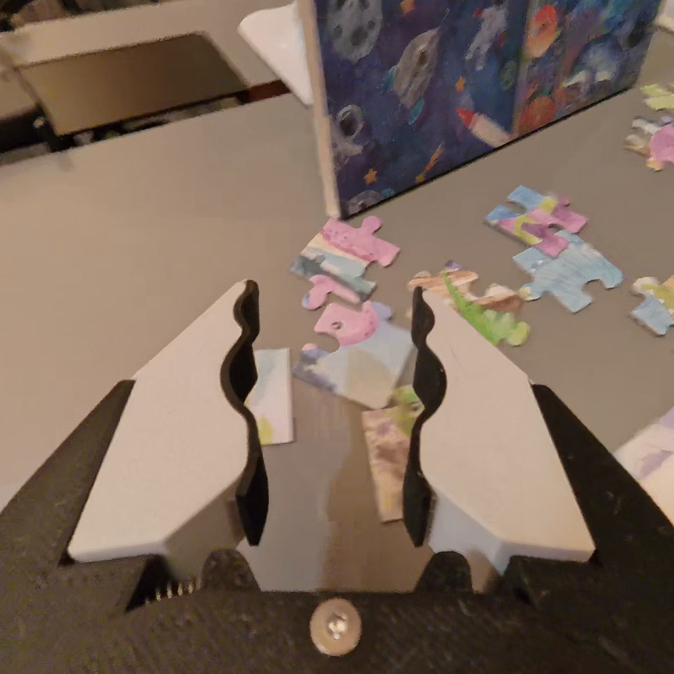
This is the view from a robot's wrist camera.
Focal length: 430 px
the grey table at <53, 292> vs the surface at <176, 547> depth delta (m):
0.153
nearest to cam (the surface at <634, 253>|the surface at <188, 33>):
surface at <634, 253>
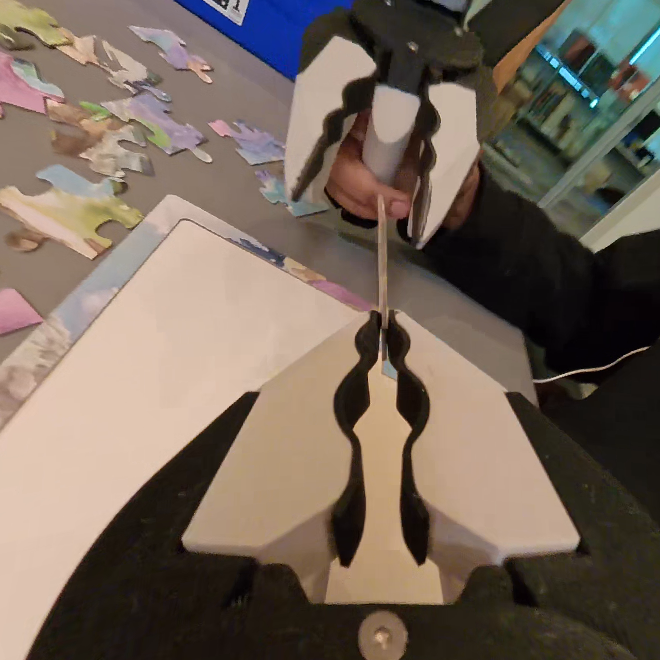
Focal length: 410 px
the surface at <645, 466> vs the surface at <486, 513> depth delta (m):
0.168
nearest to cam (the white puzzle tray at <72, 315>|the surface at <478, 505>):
surface at <478, 505>
